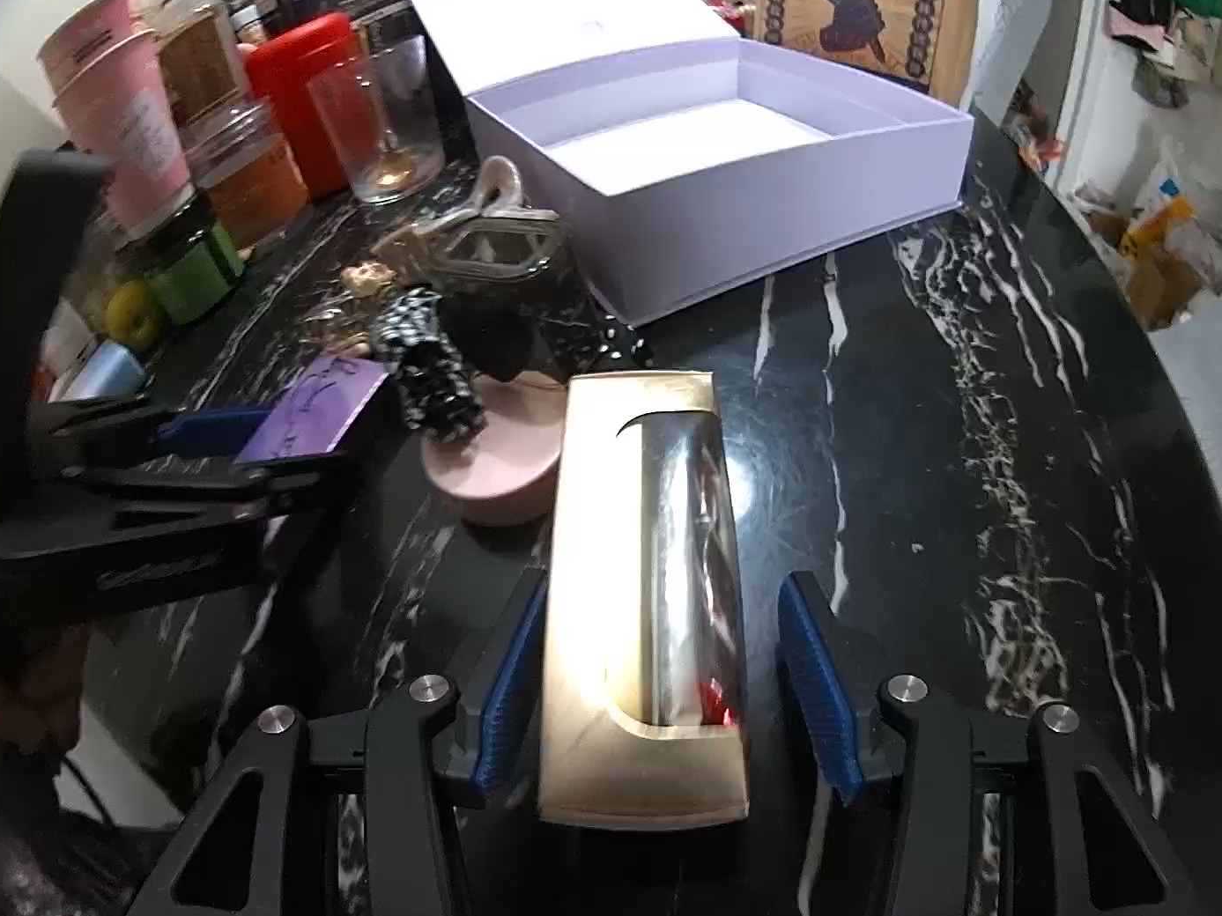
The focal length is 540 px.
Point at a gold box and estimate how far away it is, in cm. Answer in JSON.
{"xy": [642, 653], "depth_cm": 9.3}
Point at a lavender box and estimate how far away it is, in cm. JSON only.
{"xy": [662, 144], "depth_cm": 32.4}
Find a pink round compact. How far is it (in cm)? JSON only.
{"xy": [500, 475], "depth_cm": 14.7}
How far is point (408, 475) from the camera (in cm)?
17.6
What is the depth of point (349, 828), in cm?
10.2
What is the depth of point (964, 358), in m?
0.193
